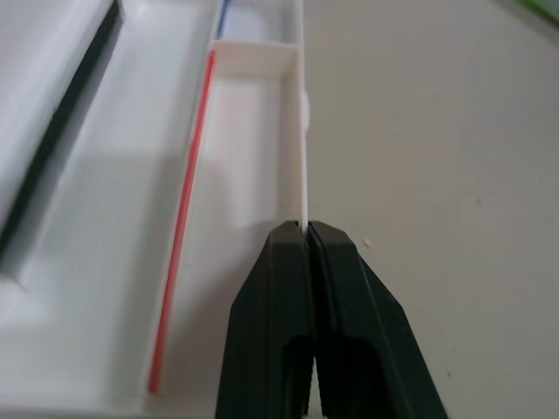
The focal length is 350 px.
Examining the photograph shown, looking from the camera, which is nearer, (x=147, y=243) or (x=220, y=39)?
(x=147, y=243)

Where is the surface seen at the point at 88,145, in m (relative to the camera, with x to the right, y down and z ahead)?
(-0.064, -0.023, 0.116)

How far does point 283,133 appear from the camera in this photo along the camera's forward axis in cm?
13.4

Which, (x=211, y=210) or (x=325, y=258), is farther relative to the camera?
(x=211, y=210)

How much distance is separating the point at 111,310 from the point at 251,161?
2.60 inches

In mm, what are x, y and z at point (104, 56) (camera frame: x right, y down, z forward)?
(-67, -60, 132)

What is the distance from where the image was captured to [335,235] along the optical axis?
88mm

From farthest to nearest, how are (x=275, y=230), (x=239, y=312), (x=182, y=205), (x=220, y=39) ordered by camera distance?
(x=220, y=39) → (x=182, y=205) → (x=275, y=230) → (x=239, y=312)

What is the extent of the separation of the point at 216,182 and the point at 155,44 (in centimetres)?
7.1

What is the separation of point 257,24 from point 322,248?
0.112 m

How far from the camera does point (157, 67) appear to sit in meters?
0.139

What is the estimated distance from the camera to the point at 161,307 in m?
0.093

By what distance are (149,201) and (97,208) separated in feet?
0.052

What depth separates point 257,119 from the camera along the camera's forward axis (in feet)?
0.445

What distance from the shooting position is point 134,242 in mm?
105

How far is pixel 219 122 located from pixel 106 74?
47 millimetres

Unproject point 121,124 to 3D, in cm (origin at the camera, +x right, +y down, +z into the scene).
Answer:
(-5.6, -3.1, 12.3)

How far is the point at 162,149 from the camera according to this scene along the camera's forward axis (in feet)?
0.404

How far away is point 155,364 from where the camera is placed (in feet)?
0.279

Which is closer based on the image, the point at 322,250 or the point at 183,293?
the point at 322,250

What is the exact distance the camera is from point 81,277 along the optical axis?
98mm

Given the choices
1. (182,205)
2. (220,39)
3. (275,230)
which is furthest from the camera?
(220,39)

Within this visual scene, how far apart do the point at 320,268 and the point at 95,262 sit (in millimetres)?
69
